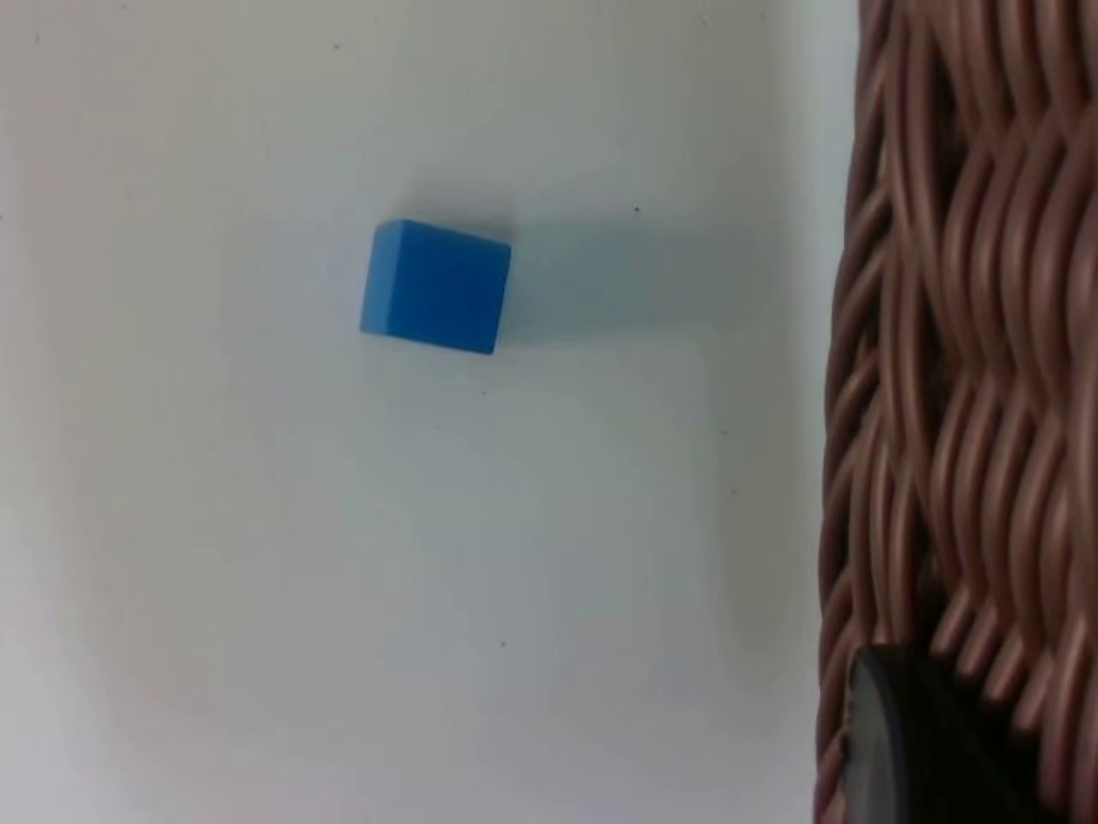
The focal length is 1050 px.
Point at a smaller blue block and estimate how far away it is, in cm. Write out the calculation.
Position in the image: (436, 287)
Endpoints: (368, 273), (505, 297)
Apparent size = sqrt((505 - 368)**2 + (297 - 273)**2) = 139 px
True size ~ 3.7 cm
Distance from the camera = focal length * true size / apparent size = 1050 * 3.7 / 139 = 27.9 cm
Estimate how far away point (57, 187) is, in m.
0.255
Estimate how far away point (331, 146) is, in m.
0.278
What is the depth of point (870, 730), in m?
0.120
